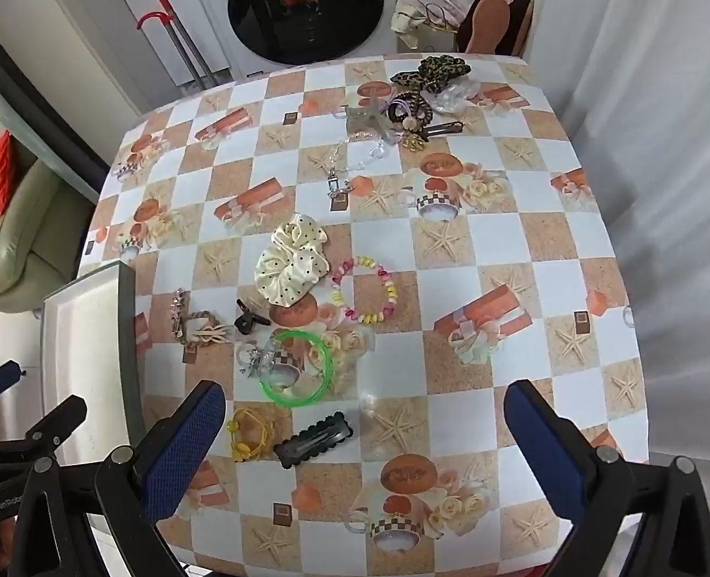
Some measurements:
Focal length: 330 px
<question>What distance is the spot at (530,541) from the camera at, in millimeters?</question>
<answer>227 millimeters</answer>
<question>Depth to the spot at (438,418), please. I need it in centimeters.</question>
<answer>29.4 centimeters</answer>
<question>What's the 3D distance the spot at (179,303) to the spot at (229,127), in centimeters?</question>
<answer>28.5 centimeters</answer>
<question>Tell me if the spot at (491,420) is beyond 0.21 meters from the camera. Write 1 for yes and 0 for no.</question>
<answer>1</answer>
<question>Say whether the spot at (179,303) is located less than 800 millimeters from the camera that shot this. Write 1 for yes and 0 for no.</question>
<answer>1</answer>
